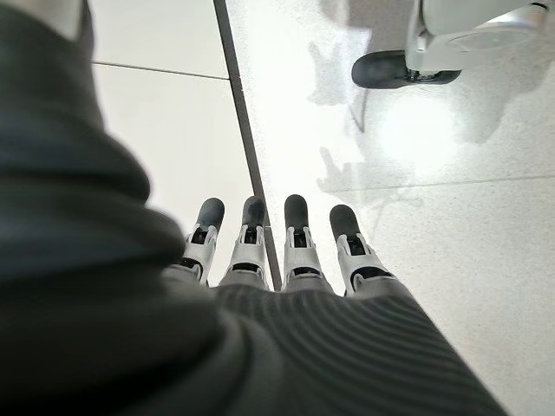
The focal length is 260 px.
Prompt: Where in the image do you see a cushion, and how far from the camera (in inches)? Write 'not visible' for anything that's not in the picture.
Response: not visible

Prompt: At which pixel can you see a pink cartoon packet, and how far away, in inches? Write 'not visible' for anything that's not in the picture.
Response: not visible

